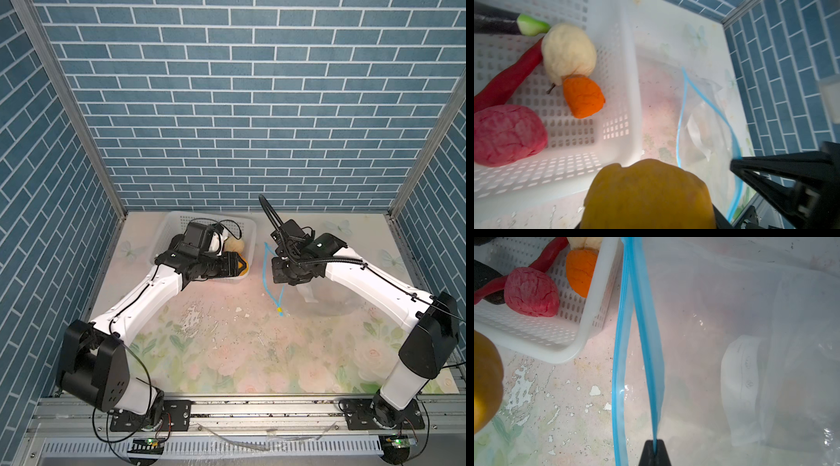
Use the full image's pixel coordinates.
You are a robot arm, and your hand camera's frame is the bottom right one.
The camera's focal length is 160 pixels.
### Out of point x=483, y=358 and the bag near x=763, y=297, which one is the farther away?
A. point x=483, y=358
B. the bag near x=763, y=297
B. the bag near x=763, y=297

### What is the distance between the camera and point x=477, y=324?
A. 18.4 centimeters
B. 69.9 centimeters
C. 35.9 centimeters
A. 18.4 centimeters

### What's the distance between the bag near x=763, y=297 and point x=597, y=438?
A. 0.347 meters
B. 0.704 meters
A. 0.347 meters

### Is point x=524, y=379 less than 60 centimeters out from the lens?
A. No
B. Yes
B. Yes

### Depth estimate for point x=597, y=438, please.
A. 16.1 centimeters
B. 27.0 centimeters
B. 27.0 centimeters

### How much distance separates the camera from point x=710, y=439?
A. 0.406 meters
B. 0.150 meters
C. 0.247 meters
C. 0.247 meters

